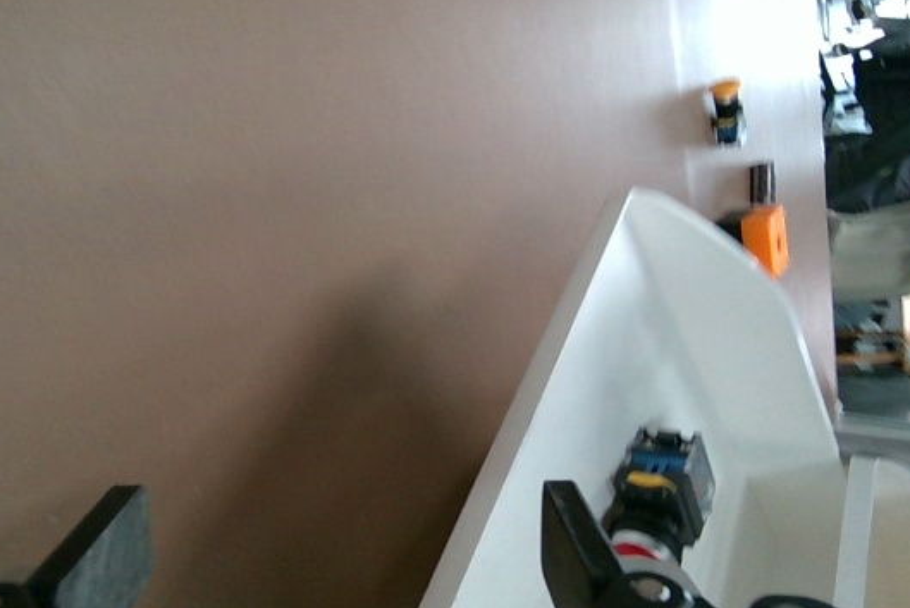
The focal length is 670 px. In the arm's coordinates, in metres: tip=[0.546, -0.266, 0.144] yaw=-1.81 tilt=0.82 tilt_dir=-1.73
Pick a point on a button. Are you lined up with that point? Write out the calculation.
Button: at (661, 484)
Spot straight below the gripper: (91, 397)
Gap right in the image ~ 0.198 m
Gap up in the image ~ -0.056 m
Image right, in the arm's axes = (cos(yaw), sin(yaw)) = (cos(-1.81), sin(-1.81)) = (-0.237, -0.972)
Image up, in the arm's axes = (-sin(yaw), cos(yaw)) = (0.972, -0.237)
Move = gap right * image right + gap up * image up = 0.198 * (-0.237, -0.972) + (-0.056) * (0.972, -0.237) = (-0.101, -0.179) m
Goal = tip + move = (0.546, -0.266) + (-0.101, -0.179) = (0.445, -0.445) m
Length of the move = sqrt((-0.101)**2 + (-0.179)**2) = 0.206 m
Lined up (within 0.02 m)? 0.206 >= 0.02, so no
